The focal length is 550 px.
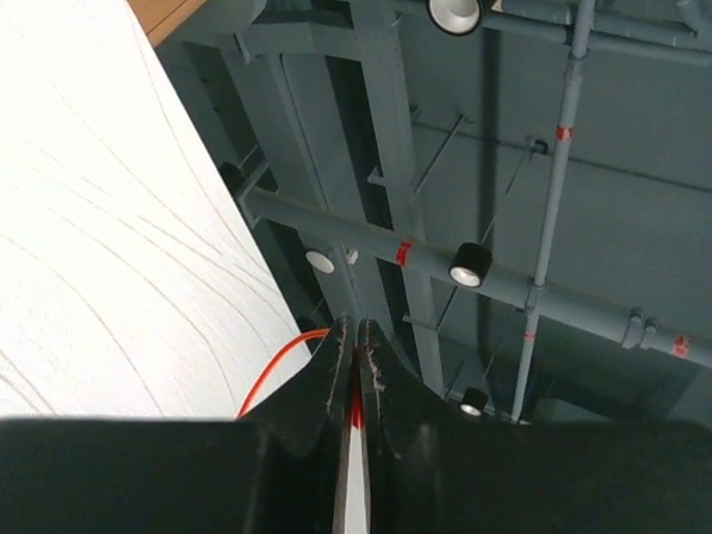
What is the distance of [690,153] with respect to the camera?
2.449m

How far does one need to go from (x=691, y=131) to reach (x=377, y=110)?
1.381m

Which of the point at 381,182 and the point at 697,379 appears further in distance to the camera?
the point at 697,379

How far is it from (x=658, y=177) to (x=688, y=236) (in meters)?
0.427

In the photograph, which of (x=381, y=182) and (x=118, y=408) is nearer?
(x=118, y=408)

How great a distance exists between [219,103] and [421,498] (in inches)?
151.45

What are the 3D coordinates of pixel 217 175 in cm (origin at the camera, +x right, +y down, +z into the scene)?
(-14.6, -9.6, 57.8)

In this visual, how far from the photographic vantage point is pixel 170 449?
0.034m

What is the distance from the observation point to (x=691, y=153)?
2.446m

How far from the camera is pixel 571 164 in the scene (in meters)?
2.810

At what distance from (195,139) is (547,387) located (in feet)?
15.289

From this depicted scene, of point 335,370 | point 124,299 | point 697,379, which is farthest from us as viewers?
point 697,379

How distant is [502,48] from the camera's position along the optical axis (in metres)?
2.556

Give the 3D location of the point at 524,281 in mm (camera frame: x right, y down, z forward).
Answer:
(832, 69, 2702)

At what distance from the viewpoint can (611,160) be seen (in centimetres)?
268.1

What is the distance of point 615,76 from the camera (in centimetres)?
232.5

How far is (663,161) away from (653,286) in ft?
3.158

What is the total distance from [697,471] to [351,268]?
3.951 m

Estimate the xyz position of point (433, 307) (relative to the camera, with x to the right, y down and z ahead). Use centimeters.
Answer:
(55.9, 29.2, 396.2)

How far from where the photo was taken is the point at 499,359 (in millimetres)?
4737

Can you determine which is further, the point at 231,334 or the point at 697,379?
the point at 697,379

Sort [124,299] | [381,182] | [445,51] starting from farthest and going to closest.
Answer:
[381,182] → [445,51] → [124,299]

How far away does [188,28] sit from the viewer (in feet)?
7.554
